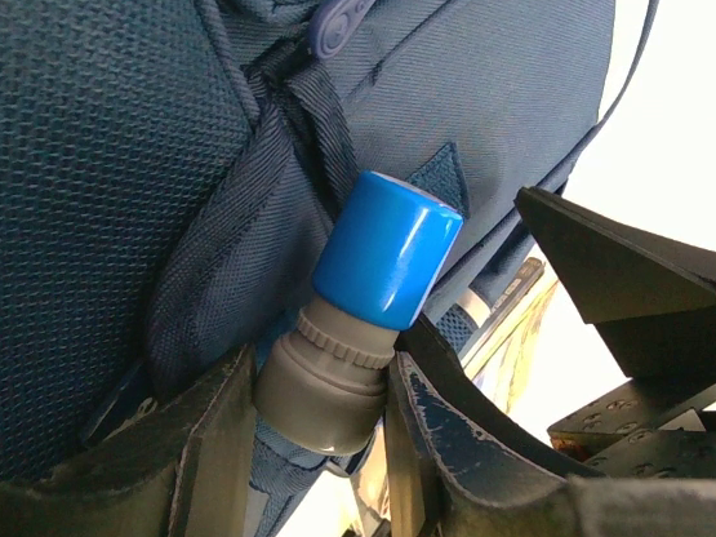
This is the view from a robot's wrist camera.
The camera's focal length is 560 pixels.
What distance is the point at (672, 52) from the camera at?
[1] 223 mm
[2] 156 mm
[3] 318 mm
[4] 455 mm
=> 4
Depth difference? the point at (499, 260) vs. the point at (418, 67).
[1] 128 mm
[2] 60 mm
[3] 270 mm
=> 1
Tell me the distance from the camera to the blue cap @ (383, 256).
[1] 77 mm
[2] 126 mm
=> 2
